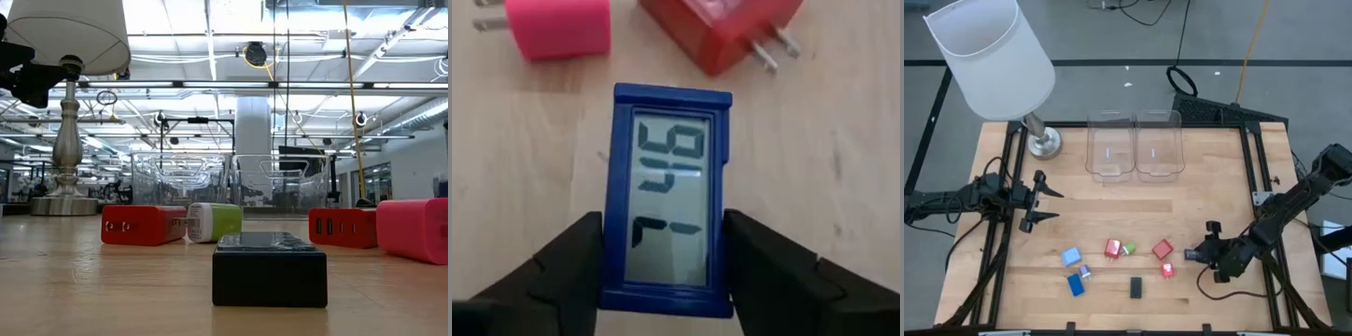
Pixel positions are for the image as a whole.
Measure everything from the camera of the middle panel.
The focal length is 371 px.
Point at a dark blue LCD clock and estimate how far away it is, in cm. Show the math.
Pixel: (670, 197)
Endpoints: (666, 314), (677, 87)
Apparent size = √((677 - 666)² + (314 - 87)²) = 227 px
Physical size ≈ 6.1 cm
Distance = focal length · physical size / apparent size = 371 · 6.1 / 227 = 10.0 cm
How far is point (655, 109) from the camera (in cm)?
10.7
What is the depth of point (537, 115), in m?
0.16
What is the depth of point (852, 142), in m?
0.15
